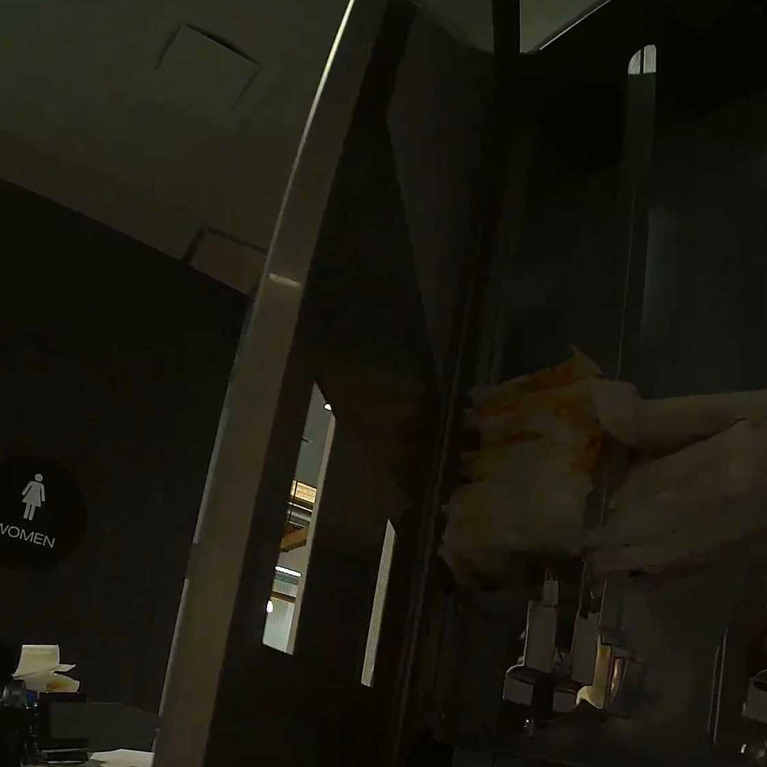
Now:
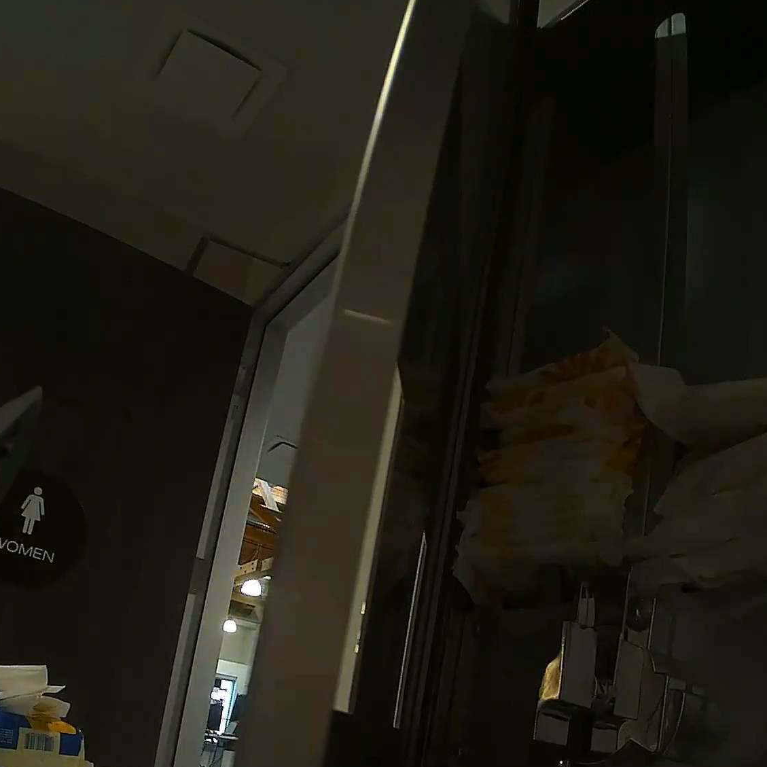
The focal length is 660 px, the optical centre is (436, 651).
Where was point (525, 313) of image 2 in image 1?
[504, 325]
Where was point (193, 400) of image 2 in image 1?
[190, 387]
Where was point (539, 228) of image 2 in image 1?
[519, 246]
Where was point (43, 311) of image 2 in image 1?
[43, 300]
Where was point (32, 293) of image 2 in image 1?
[32, 282]
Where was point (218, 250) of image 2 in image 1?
[214, 239]
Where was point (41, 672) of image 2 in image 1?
[53, 651]
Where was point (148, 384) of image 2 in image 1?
[146, 372]
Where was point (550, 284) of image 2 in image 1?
[527, 299]
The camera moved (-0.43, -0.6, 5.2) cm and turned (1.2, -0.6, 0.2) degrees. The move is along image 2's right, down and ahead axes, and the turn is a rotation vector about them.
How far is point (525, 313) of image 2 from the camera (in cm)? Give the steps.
Same point in image 1: (504, 325)
Lens distortion: too large to triangulate
Depth ≈ 41.0 cm
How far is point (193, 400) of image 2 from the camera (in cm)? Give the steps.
Same point in image 1: (190, 387)
Lens distortion: too large to triangulate
Depth ≈ 191.4 cm
